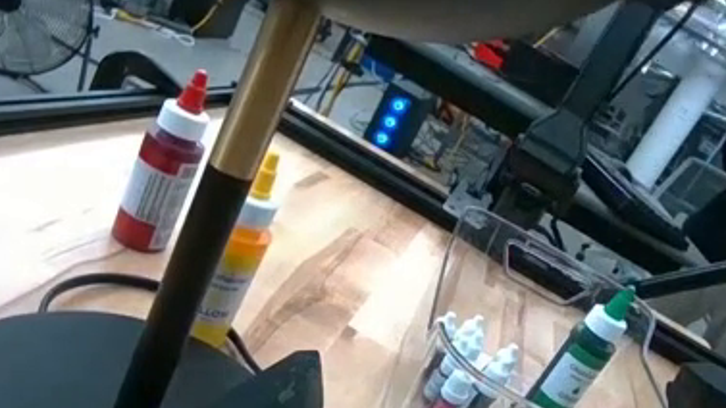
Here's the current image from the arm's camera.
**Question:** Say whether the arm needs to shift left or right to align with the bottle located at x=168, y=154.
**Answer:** left

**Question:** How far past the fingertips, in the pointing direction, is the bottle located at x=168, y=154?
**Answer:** 12 in

